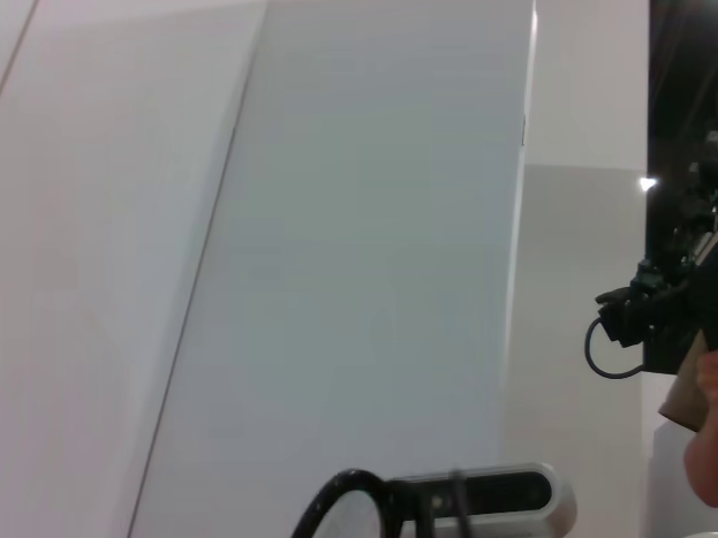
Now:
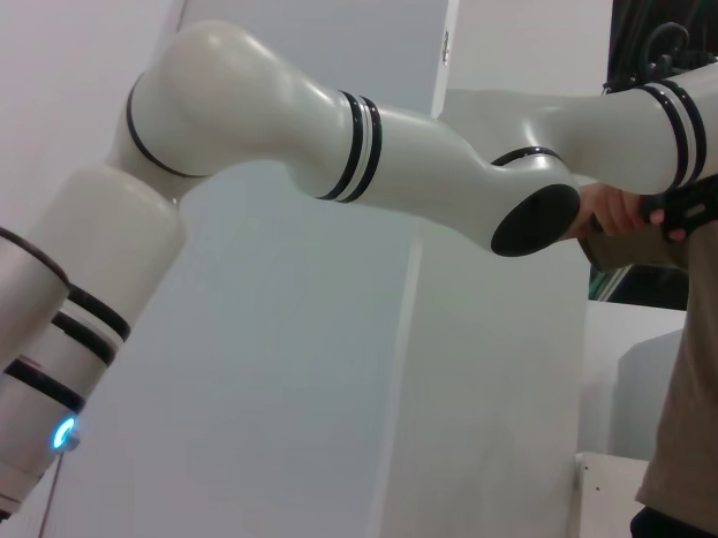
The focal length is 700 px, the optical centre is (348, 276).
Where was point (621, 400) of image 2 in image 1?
[658, 477]
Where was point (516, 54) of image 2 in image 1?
[552, 128]
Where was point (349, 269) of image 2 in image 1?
[431, 374]
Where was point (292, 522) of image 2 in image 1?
out of view
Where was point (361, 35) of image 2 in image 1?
[433, 122]
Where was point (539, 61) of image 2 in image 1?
[576, 135]
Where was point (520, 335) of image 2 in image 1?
[572, 421]
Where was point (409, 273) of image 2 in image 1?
[498, 379]
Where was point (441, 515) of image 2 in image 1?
out of view
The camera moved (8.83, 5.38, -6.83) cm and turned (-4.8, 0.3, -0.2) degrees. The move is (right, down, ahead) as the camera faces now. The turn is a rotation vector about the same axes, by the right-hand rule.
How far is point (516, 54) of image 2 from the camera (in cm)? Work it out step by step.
Match in image 1: (552, 128)
Lens distortion: small
Corrected for the turn = (552, 128) rotated by (4.8, -0.3, 0.2) degrees = (553, 66)
Shift in x = 553 - 516 = 37 px
Pixels from centre = 553 - 348 = 205 px
Depth = (focal length * move right - pixels from centre * move ahead) / shift = (700 * 8.83 - 205 * (-6.83)) / 37 = (6181 - (-1400.15)) / 37 = 7581.15 / 37 = 204.9 cm
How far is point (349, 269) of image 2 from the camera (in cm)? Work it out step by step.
Match in image 1: (431, 374)
Lens distortion: small
Corrected for the turn = (431, 374) rotated by (4.8, -0.3, 0.2) degrees = (426, 315)
Shift in x = 426 - 349 = 77 px
Pixels from centre = 426 - 348 = 78 px
Depth = (focal length * move right - pixels from centre * move ahead) / shift = (700 * 8.83 - 78 * (-6.83)) / 77 = (6181 - (-532.74)) / 77 = 6713.74 / 77 = 87.2 cm
